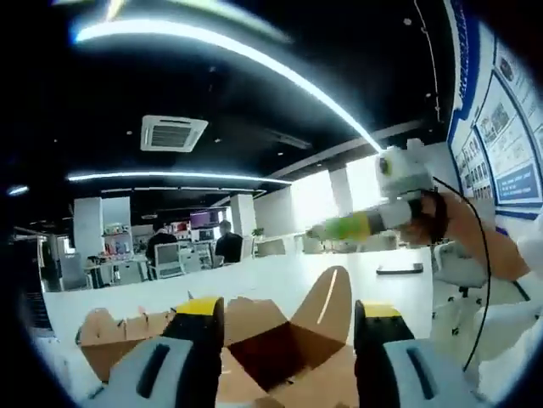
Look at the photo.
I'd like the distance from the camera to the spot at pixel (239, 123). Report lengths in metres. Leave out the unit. 2.57
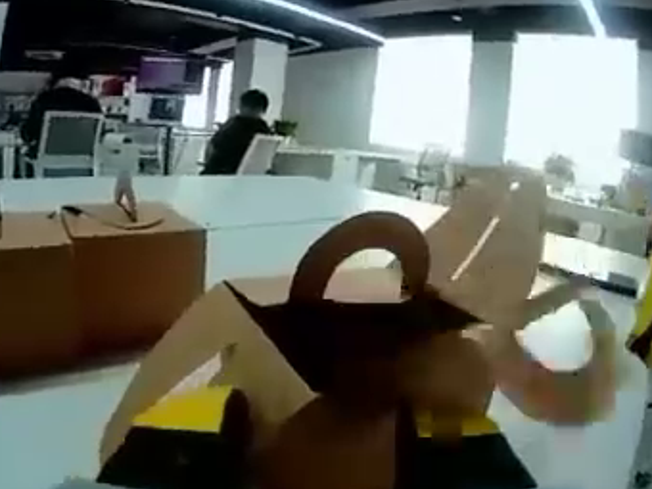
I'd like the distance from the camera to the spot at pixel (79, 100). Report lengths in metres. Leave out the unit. 2.17
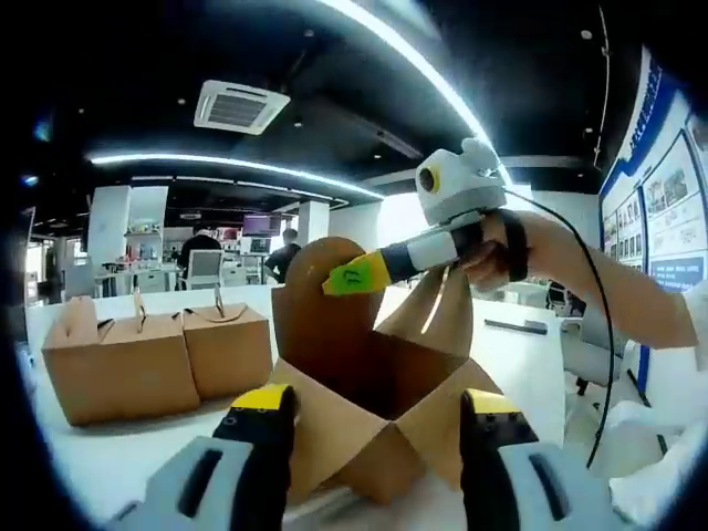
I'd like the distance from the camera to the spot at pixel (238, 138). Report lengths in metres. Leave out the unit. 2.48
